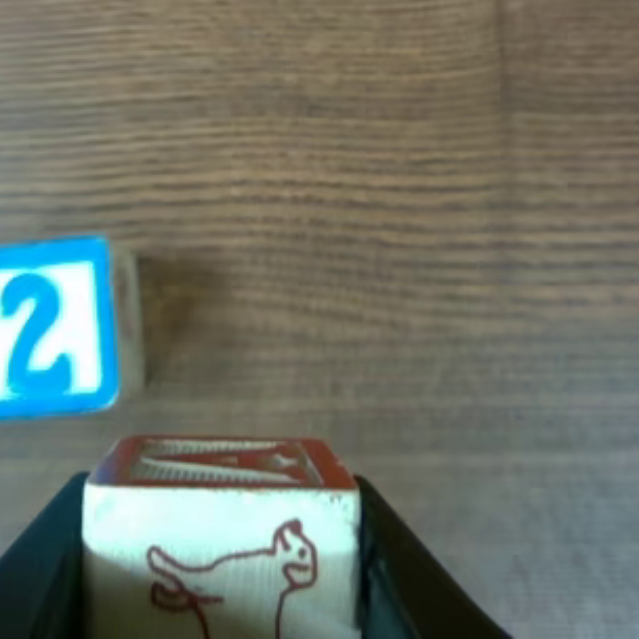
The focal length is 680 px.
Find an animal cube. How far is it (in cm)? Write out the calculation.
Pixel: (219, 516)
Edge pixels: (83, 538), (358, 538)
Size in pixels = 358 - 83 = 275 px
Actual size ~ 3.0 cm
Distance from the camera = focal length * actual size / size in pixels = 680 * 3.0 / 275 = 7.4 cm
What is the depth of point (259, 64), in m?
0.150
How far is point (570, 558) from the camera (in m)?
0.138
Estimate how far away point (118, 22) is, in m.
0.152
